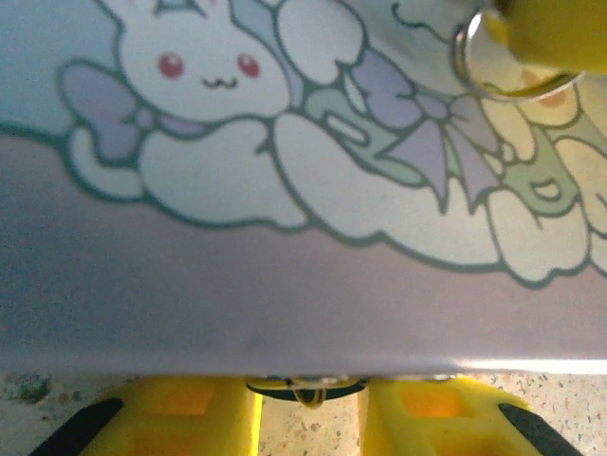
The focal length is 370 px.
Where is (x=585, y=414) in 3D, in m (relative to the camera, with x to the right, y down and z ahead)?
(0.112, 0.074, 0.145)

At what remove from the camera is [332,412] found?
0.337 feet

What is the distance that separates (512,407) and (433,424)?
0.01 m

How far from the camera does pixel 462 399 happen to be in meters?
0.07

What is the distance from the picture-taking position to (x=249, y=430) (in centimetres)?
7.4

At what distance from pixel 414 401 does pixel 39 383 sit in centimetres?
7.8

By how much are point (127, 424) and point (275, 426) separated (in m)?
0.05

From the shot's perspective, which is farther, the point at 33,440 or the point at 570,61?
the point at 33,440

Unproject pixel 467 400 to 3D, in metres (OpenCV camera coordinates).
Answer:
(0.029, 0.030, 0.065)

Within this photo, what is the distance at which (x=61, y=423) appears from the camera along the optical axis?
0.08 m

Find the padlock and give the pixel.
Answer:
(305, 388)

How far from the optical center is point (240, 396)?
6.6 cm

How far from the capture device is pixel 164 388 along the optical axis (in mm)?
69

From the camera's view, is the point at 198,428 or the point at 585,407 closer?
the point at 198,428

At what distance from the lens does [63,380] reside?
8.0cm

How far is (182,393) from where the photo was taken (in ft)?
0.23

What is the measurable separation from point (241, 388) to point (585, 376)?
15.6cm

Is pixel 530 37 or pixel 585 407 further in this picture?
pixel 585 407
